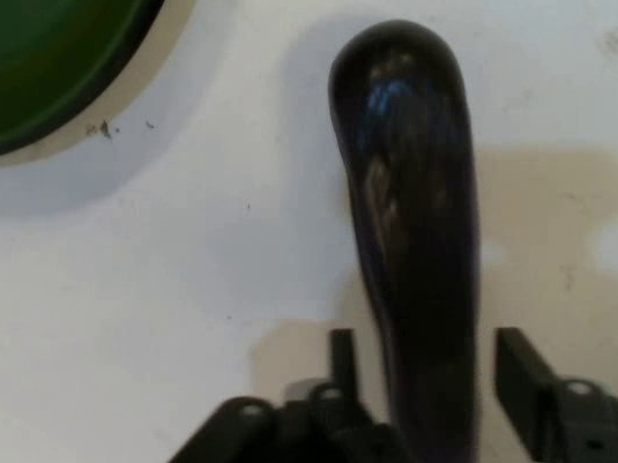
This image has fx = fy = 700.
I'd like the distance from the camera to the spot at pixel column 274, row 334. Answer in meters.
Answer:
Roughly 0.280 m.
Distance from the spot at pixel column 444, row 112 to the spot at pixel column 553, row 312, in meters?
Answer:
Roughly 0.095 m.
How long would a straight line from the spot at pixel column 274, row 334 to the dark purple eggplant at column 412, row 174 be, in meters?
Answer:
Roughly 0.105 m.
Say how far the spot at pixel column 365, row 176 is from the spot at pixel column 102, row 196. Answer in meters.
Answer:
Roughly 0.121 m.
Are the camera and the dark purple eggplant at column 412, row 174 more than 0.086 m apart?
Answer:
Yes.
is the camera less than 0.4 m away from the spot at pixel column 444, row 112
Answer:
Yes.
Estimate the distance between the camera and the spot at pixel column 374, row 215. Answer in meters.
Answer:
Roughly 0.211 m.
